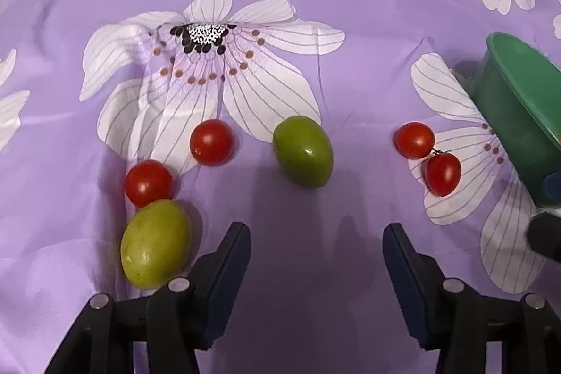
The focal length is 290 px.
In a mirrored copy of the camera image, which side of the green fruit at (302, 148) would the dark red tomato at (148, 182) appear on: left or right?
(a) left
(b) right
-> b
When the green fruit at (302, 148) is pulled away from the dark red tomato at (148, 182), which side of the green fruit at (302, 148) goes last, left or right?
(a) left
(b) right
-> a
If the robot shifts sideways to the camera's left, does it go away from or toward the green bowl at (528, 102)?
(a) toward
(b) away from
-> b
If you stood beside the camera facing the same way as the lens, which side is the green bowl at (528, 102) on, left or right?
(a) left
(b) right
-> b
